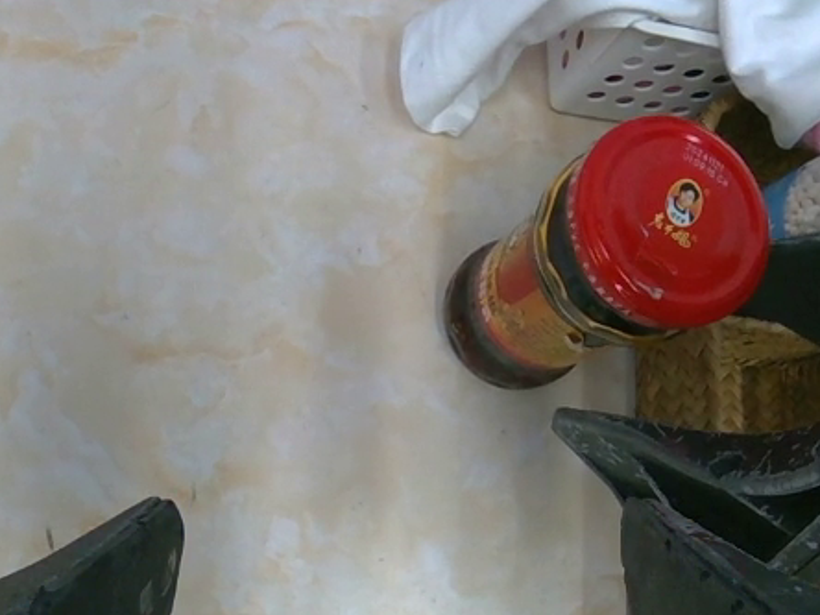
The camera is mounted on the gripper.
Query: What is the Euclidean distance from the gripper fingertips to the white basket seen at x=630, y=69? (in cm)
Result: The fingertips are 27.7cm from the white basket.
